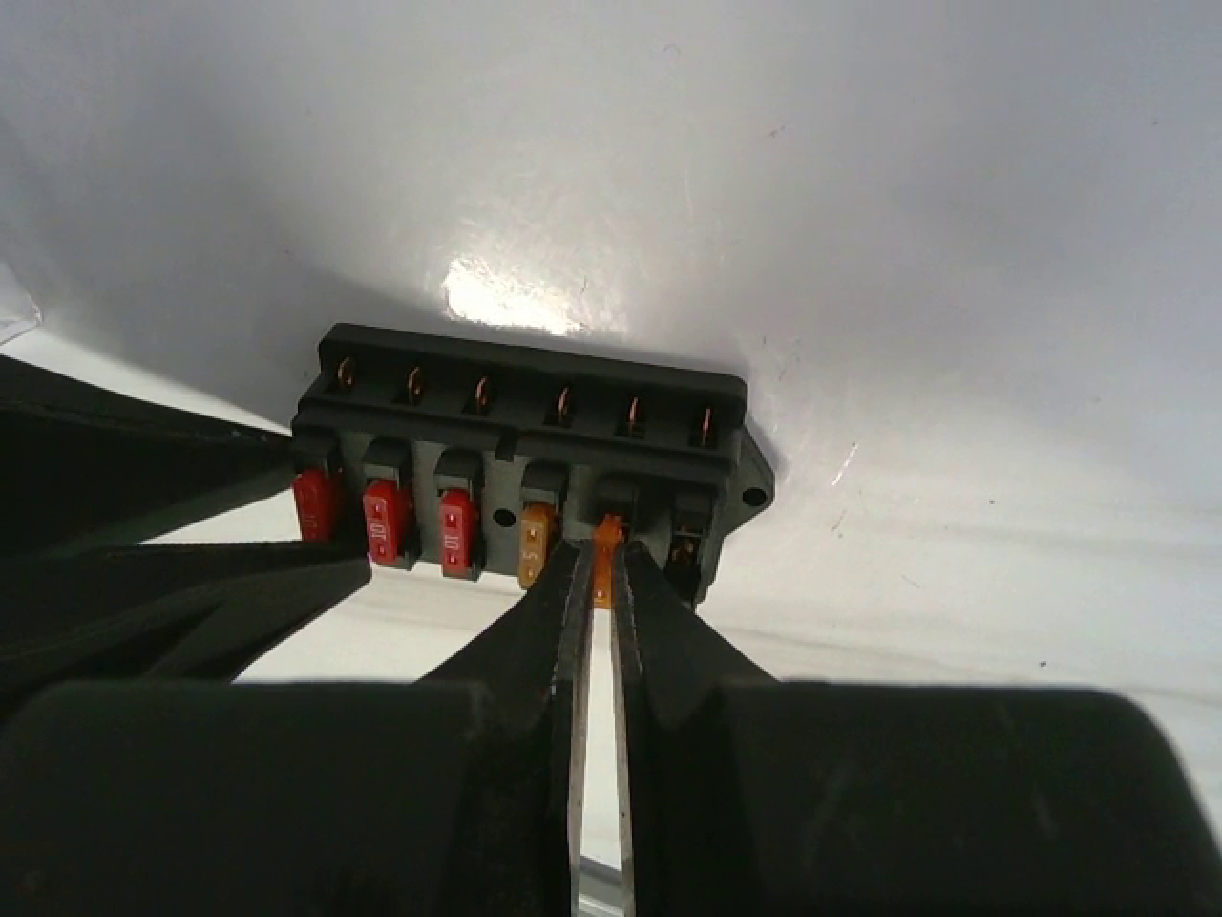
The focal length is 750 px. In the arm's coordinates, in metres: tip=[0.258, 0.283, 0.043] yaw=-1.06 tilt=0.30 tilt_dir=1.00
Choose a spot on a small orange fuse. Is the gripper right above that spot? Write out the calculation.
Small orange fuse: pixel (608, 533)
Spot straight below the gripper: (594, 531)
Gap right in the picture: about 0.005 m
Gap up in the picture: about 0.006 m
Picture right, in the arm's axes = (cos(yaw), sin(yaw)) = (cos(-1.06), sin(-1.06)) = (0.489, -0.872)
Picture up, in the arm's axes = (-sin(yaw), cos(yaw)) = (0.872, 0.489)
Move = gap right * picture right + gap up * picture up = 0.005 * (0.489, -0.872) + 0.006 * (0.872, 0.489) = (0.008, -0.001) m
New position = tip + move = (0.258, 0.283) + (0.008, -0.001) = (0.266, 0.282) m
Distance to move = sqrt(0.008^2 + (-0.001)^2) = 0.008 m
Lined up (within 0.02 m)? 0.008 < 0.02, so yes
